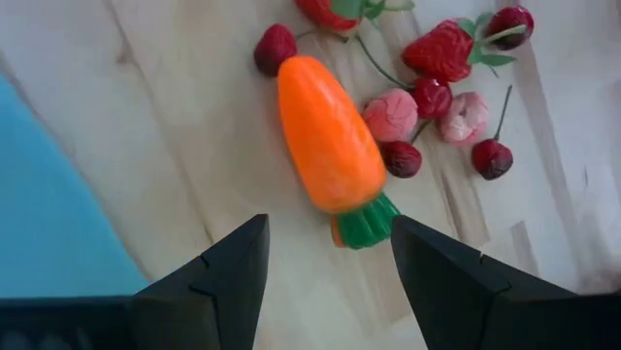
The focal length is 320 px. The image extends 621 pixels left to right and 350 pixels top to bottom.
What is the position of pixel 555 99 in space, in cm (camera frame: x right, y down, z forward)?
(16.5, -5.0, 20.8)

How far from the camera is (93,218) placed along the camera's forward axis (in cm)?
14.0

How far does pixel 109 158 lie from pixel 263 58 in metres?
0.082

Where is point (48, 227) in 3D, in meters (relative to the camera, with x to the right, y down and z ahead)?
(-0.114, 0.023, 0.136)

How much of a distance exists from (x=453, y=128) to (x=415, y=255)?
0.103 meters

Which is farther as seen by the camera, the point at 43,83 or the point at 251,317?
the point at 43,83

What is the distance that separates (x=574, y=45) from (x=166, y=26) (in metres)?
0.252

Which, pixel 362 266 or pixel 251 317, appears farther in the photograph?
pixel 362 266

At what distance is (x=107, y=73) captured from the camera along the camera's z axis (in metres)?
0.136

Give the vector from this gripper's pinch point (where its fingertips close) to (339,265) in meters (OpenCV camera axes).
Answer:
(0.006, 0.032, 0.065)

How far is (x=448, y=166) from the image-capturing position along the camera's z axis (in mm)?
189

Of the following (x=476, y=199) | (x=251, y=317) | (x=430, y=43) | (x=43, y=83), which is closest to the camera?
(x=251, y=317)

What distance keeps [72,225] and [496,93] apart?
23.9 cm

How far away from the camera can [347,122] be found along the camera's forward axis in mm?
133

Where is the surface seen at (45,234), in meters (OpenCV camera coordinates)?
(-0.115, 0.026, 0.136)

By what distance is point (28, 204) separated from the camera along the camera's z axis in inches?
5.26

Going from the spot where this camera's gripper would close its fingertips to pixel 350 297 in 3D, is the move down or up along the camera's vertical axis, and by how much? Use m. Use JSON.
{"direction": "down", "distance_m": 0.051}

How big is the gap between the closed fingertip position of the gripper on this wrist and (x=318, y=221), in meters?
0.060

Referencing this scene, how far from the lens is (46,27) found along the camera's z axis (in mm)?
128

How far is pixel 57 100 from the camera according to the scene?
0.133m

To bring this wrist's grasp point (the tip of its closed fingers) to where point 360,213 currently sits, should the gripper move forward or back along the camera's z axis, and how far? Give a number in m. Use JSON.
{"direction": "forward", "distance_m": 0.032}

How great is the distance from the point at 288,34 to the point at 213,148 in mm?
63

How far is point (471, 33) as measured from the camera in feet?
0.491

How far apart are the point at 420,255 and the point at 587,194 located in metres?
0.219

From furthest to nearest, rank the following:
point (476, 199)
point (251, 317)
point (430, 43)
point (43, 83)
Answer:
point (476, 199)
point (430, 43)
point (43, 83)
point (251, 317)

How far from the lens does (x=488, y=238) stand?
0.202 m

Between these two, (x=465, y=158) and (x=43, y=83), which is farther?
(x=465, y=158)
